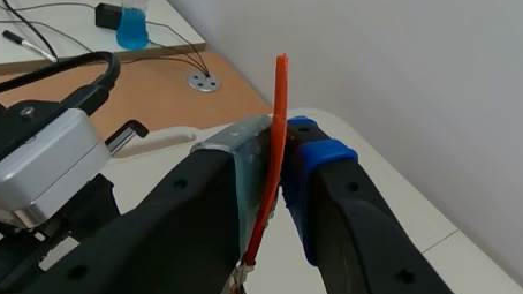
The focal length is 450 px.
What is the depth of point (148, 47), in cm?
103.5
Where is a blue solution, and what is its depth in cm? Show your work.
Position in the image: (130, 29)
Opposite edges: (132, 8), (132, 49)
Apparent size = 49 - 8 = 41 px
True size ≈ 9.0 cm
Depth = focal length × true size / apparent size = 450 × 9.0 / 41 = 98.8 cm
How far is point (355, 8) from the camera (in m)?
0.79
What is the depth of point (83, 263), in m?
0.07
